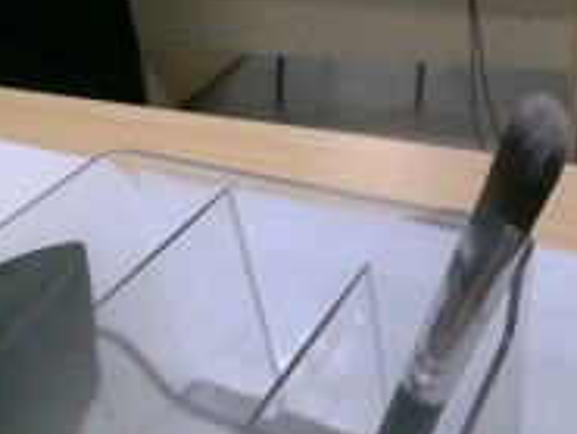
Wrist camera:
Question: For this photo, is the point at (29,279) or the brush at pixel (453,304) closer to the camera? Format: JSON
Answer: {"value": "point at (29,279)"}

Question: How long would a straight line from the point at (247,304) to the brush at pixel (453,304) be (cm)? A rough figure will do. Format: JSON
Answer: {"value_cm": 8}

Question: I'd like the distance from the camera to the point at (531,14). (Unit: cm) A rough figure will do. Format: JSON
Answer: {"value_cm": 128}

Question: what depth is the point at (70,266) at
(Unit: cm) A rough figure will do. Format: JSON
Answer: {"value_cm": 8}

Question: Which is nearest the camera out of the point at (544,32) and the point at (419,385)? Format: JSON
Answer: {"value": "point at (419,385)"}

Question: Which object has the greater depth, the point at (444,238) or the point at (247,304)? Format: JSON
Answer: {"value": "point at (247,304)"}

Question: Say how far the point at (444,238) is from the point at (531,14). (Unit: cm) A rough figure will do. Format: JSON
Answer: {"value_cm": 127}

